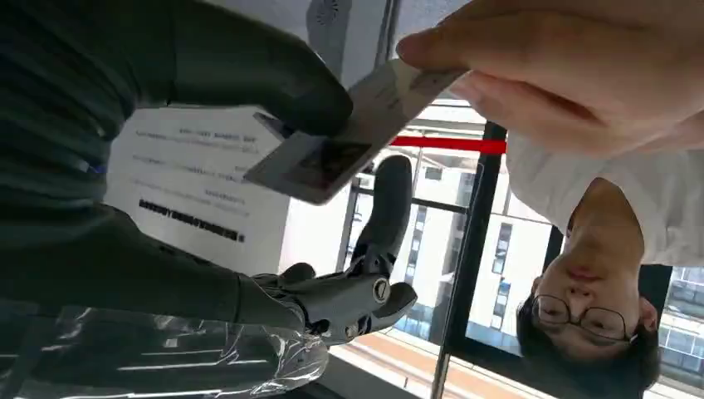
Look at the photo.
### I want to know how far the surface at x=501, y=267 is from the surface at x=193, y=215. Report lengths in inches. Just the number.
120.7

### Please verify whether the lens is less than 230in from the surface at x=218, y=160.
yep

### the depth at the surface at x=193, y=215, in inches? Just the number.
144.0

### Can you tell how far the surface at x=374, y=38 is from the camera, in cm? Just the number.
135.0

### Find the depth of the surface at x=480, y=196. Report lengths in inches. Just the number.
133.4

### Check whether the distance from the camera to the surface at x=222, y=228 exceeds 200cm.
yep

